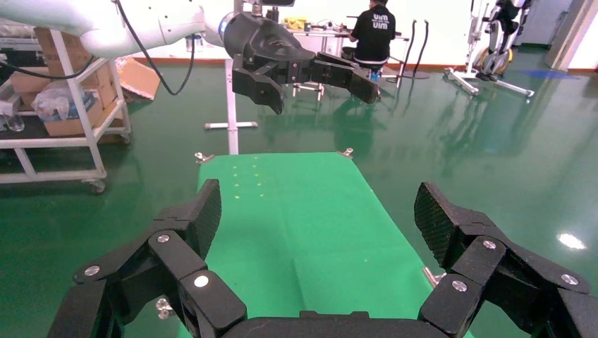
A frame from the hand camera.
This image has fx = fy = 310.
### Check which of the spot at pixel (231,246) and the spot at pixel (419,34) is farther from the camera.
the spot at pixel (419,34)

### Please report the distance between the lens and the spot at pixel (57,108). No need to be exact.
150 cm

### farther from camera: the spot at pixel (396,275) or the spot at pixel (217,318)?
the spot at pixel (396,275)

### please estimate depth for the spot at pixel (328,272)
No need to be exact.
79 cm

### I want to know how far the spot at pixel (257,251) is from the camera. No need to be exact.
85 cm

